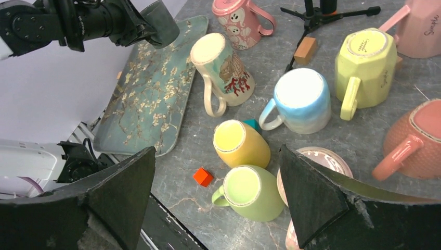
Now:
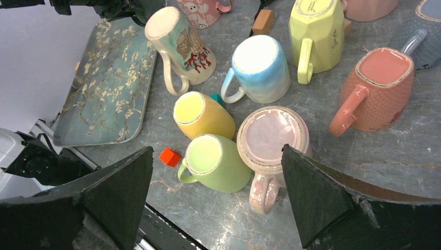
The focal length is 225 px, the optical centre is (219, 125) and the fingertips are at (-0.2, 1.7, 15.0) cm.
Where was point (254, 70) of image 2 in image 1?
[296, 105]
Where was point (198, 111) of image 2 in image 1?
[238, 141]
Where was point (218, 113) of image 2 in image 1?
[256, 142]
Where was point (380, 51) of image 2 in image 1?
[438, 102]
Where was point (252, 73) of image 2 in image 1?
[294, 107]
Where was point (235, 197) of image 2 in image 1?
[266, 226]
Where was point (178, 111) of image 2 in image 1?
[218, 138]
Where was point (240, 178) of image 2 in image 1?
[273, 209]
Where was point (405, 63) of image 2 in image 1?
out of view
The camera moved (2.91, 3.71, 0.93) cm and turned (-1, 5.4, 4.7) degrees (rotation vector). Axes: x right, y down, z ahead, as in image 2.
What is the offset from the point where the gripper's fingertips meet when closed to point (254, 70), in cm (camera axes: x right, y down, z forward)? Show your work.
Match in image 1: (296, 105)
Lens distortion: small
Corrected for the turn = (296, 105) rotated by (1, -5.4, -4.7) degrees = (271, 96)
Shift in y = 96 - 70 = 26 px
Pixels from centre = 96 - 125 = -29 px
Depth = (focal length × move down - pixels from centre × move ahead) / shift = (225 × 3.71 - (-29) × 0.93) / 26 = (834.75 - (-26.97)) / 26 = 861.72 / 26 = 33.1 cm
Right of the camera = (x - centre x) × depth / focal length = (254 - 219) × 33.1 / 225 = 5.1 cm
Down from the camera = (y - centre y) × depth / focal length = (70 - 125) × 33.1 / 225 = -8.1 cm
From the fingertips = (right, down, depth) - fingertips = (5.1, -8.1, 33.1) - (-0.2, 1.7, 15.0) = (5.3, -9.8, 18.1) cm
Is that point where the fingertips would close? no
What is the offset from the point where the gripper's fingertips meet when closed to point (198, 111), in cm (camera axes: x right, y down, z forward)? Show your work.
Match in image 1: (238, 141)
Lens distortion: small
Corrected for the turn = (238, 141) rotated by (1, -5.4, -4.7) degrees = (218, 136)
Shift in y = 136 - 111 = 25 px
Pixels from centre = 136 - 125 = 11 px
Depth = (focal length × move down - pixels from centre × move ahead) / shift = (225 × 3.71 - 11 × 0.93) / 25 = (834.75 - 10.23) / 25 = 824.52 / 25 = 33.0 cm
Right of the camera = (x - centre x) × depth / focal length = (198 - 219) × 33.0 / 225 = -3.1 cm
Down from the camera = (y - centre y) × depth / focal length = (111 - 125) × 33.0 / 225 = -2.1 cm
From the fingertips = (right, down, depth) - fingertips = (-3.1, -2.1, 33.0) - (-0.2, 1.7, 15.0) = (-2.9, -3.8, 18.0) cm
Is that point where the fingertips would close? no
